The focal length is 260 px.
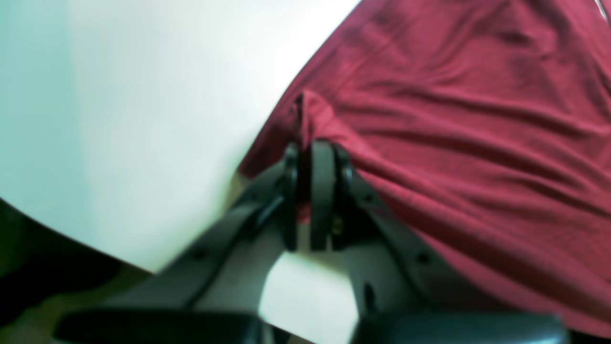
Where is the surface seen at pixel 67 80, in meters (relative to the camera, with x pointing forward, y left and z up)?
(0.139, 0.133, 0.051)

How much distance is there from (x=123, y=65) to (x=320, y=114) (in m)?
0.12

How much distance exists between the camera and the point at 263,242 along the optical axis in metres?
0.09

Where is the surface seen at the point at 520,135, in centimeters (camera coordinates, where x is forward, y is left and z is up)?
(21.9, -17.9, 3.3)

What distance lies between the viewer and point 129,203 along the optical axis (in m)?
0.15

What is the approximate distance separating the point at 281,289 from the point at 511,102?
0.771 feet

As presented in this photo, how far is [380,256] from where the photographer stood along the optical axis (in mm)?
73

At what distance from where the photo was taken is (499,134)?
0.21 m

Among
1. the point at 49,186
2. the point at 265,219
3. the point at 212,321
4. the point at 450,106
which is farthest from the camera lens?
the point at 450,106

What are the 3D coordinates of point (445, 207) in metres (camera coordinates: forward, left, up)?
(0.187, -0.098, -0.023)

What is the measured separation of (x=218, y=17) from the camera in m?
0.16

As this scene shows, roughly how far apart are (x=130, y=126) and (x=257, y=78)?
7.9 cm

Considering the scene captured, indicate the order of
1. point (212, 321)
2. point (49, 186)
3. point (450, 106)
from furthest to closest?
point (450, 106) > point (49, 186) > point (212, 321)

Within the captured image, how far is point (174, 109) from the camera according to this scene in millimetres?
153

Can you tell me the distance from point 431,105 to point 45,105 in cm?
24.1

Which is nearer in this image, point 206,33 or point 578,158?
point 206,33

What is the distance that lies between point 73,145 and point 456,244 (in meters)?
0.25

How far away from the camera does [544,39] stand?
224mm

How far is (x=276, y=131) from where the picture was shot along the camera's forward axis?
0.16 metres

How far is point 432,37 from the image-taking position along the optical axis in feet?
0.64

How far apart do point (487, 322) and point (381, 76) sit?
17.2 centimetres

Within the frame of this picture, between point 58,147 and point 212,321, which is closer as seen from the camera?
point 212,321

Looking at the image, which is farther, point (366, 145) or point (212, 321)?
point (366, 145)
